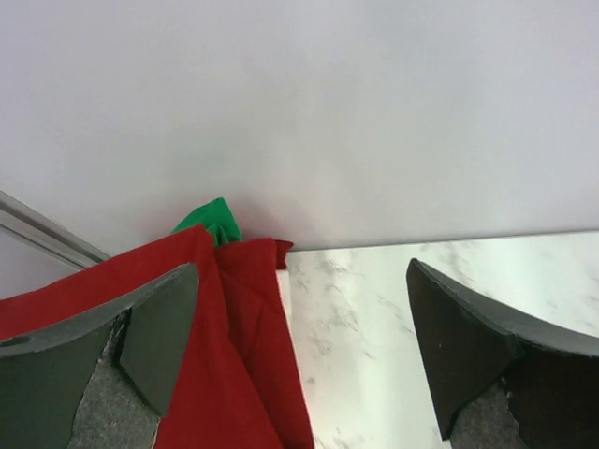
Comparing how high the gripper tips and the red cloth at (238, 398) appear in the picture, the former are higher.
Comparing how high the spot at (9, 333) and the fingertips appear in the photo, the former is lower.
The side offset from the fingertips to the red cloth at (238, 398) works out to 4 centimetres to the left.
